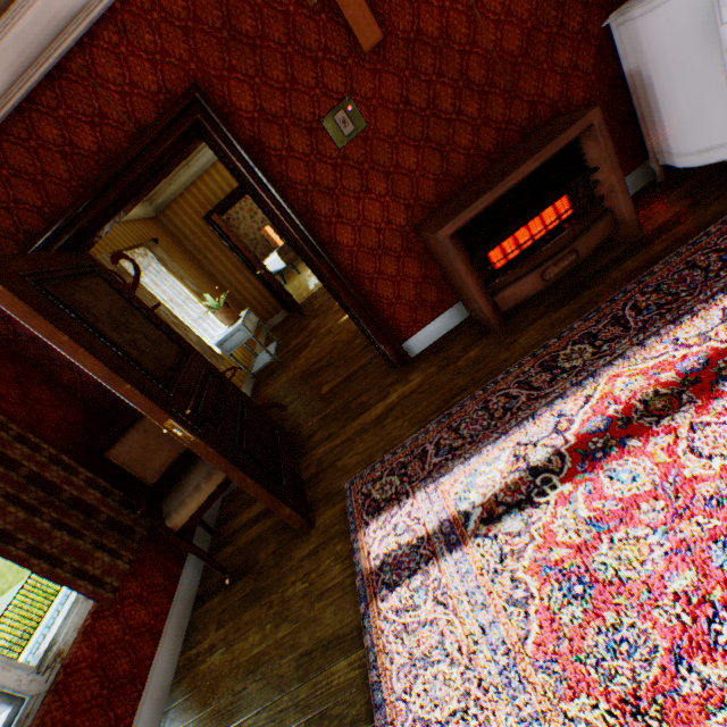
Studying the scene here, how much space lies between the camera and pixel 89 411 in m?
2.96

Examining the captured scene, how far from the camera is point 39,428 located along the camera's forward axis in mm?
2533

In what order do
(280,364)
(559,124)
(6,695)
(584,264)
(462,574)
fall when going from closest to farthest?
(462,574), (6,695), (559,124), (584,264), (280,364)

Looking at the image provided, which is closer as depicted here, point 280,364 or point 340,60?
point 340,60

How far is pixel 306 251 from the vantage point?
2.73 m

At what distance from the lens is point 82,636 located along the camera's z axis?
2014 millimetres

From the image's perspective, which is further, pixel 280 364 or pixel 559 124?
pixel 280 364

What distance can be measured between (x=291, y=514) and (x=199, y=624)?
1008 millimetres

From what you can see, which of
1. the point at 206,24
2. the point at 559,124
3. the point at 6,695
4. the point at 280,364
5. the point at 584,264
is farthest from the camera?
the point at 280,364

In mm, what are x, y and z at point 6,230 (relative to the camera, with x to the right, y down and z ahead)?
(-2388, -892, 2430)

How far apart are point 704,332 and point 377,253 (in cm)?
201

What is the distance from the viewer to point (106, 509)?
2439 mm

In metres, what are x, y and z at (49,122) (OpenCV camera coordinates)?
(-1.93, -1.48, 2.23)

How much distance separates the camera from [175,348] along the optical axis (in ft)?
8.87

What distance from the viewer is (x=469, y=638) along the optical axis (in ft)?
4.51

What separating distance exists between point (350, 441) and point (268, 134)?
7.44 feet

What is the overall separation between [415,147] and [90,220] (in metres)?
2.28

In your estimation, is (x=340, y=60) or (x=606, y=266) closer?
(x=340, y=60)

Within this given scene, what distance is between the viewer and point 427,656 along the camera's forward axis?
1.46 meters

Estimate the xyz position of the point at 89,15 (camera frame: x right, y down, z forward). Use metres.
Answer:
(-1.54, -1.95, 2.04)

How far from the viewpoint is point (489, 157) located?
2.68 m

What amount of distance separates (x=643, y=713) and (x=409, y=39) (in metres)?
3.36

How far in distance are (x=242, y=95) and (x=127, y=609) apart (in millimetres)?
3329
